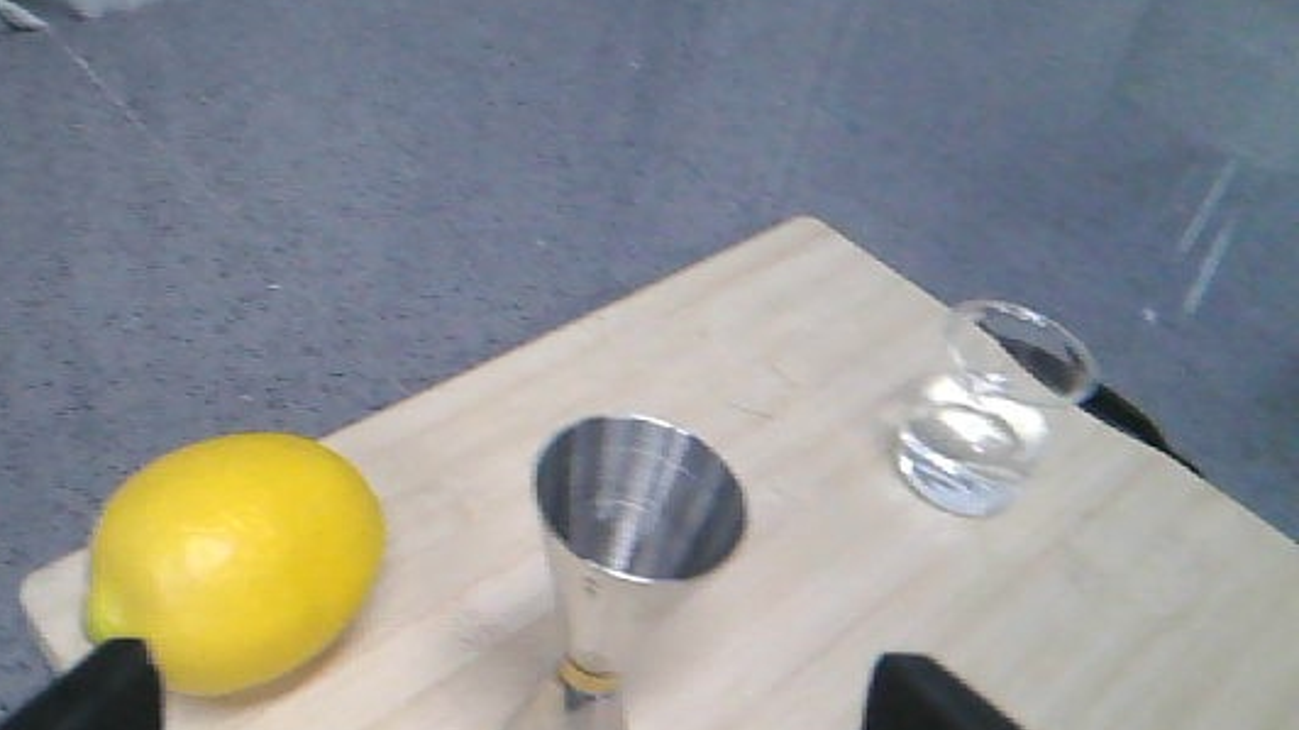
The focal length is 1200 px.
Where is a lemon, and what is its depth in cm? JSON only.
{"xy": [238, 548], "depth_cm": 30.3}
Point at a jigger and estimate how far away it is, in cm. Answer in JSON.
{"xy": [640, 504], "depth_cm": 27.4}
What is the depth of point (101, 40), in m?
0.613
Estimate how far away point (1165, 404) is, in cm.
52.2
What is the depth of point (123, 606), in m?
0.300
